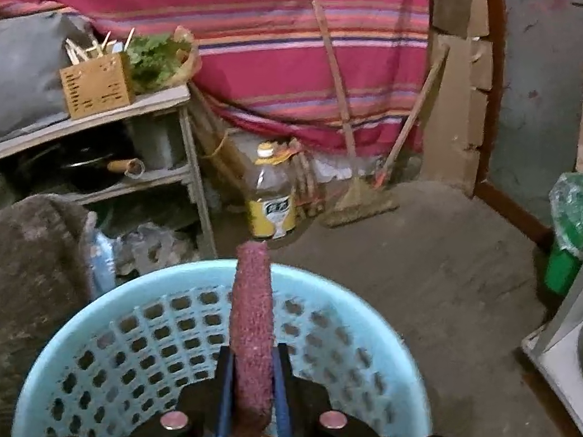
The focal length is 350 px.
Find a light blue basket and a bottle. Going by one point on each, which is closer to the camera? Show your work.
Light blue basket: at (117, 365), depth ≈ 26.0 cm
Bottle: at (272, 211), depth ≈ 104.3 cm
Depths: 26.0 < 104.3
Closer: light blue basket
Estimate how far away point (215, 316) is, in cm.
29.3
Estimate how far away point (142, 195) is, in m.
1.01
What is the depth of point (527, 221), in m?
1.02
